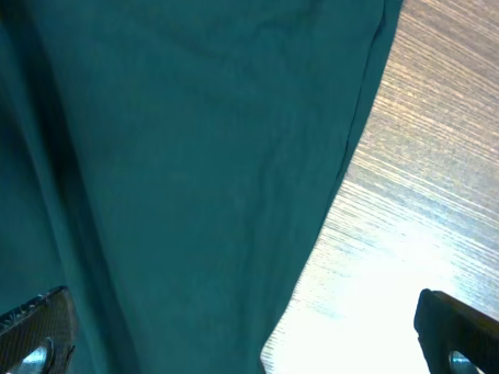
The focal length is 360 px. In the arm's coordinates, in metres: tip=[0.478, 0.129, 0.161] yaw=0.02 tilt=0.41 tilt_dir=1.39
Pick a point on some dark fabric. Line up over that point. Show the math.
Dark fabric: at (138, 110)
Spot straight below the gripper: (234, 218)
Error right in the image ≈ -0.069 m
Error up in the image ≈ 0.078 m
Image right, in the arm's axes = (cos(yaw), sin(yaw)) = (cos(0.02), sin(0.02)) = (1.000, 0.020)
Image up, in the arm's axes = (-sin(yaw), cos(yaw)) = (-0.020, 1.000)
Move = error right × image right + error up × image up = -0.069 × (1.000, 0.020) + 0.078 × (-0.020, 1.000) = (-0.071, 0.077) m
Target = tip + move = (0.478, 0.129) + (-0.071, 0.077) = (0.407, 0.206) m
Length of the move = √((-0.071)² + 0.077²) = 0.105 m
Lined up to begin with (within 0.02 m)? 0.105 ≥ 0.02, so no
